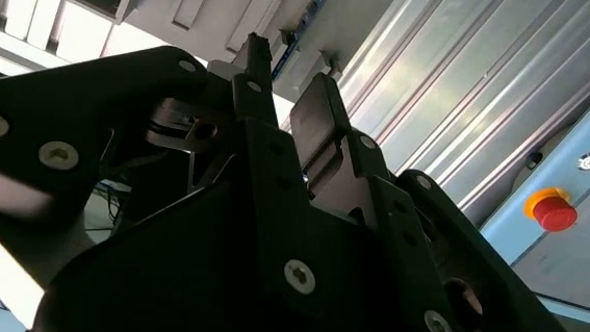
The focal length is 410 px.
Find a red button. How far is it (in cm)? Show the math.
Pixel: (556, 216)
Edges: (544, 199), (566, 228)
Apparent span = √((566 - 544)² + (228 - 199)²) = 36 px
Physical span ≈ 2.8 cm
Depth = focal length · physical span / apparent span = 410 · 2.8 / 36 = 31.9 cm
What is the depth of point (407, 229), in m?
0.092
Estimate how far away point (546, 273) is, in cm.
40.0
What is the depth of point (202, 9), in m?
0.297
